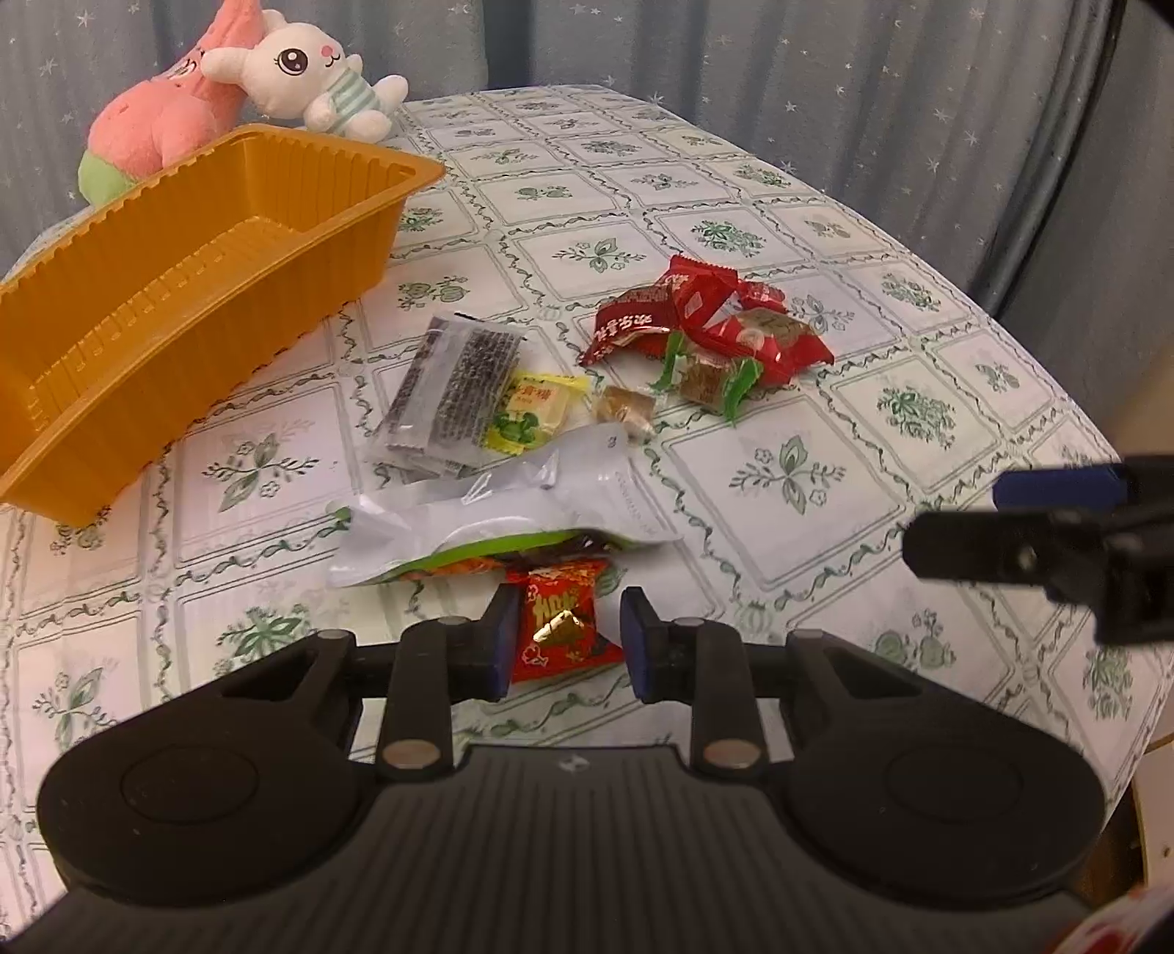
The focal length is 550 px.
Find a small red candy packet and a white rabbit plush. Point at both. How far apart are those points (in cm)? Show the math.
Small red candy packet: at (560, 641), depth ≈ 14.6 cm
White rabbit plush: at (295, 74), depth ≈ 32.2 cm
Difference across the image ≈ 43.3 cm
Depth difference = 32.2 − 14.6 = 17.6 cm
Straight-line distance = √(difference across the image² + depth difference²) = √(43.3² + 17.6²) = 46.7 cm
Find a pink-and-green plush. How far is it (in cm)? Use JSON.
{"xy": [177, 111], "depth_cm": 26.7}
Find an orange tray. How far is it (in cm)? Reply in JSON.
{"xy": [136, 323], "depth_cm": 25.2}
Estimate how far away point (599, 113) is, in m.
0.50
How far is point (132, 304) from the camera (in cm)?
26.2
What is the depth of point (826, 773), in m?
0.05
